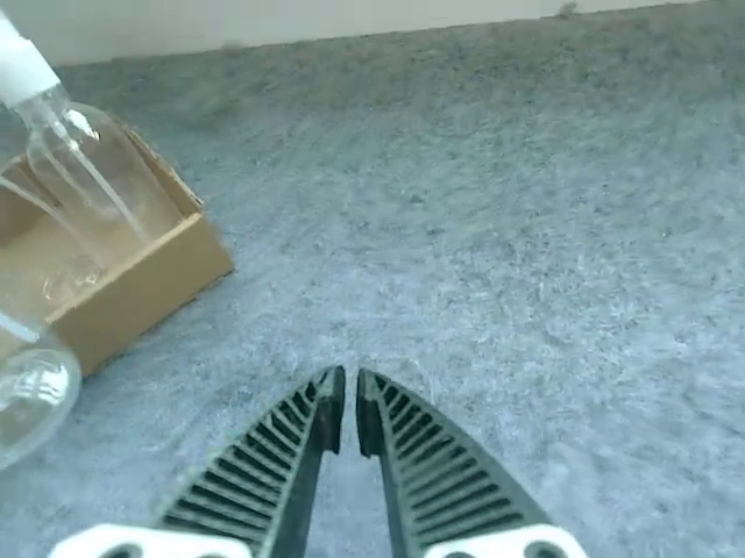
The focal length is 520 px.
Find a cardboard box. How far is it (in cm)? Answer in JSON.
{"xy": [151, 285], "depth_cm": 26.1}
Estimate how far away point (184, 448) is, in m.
0.231
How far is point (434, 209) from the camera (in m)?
0.289
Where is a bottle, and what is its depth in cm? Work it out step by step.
Location: (82, 154)
Opposite edges: (29, 162), (99, 110)
Size in pixels = √((99 - 29)² + (162 - 110)²) = 87 px
Real size ≈ 3.9 cm
Depth = focal length · real size / size in pixels = 520 · 3.9 / 87 = 23.3 cm
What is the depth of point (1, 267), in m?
0.328
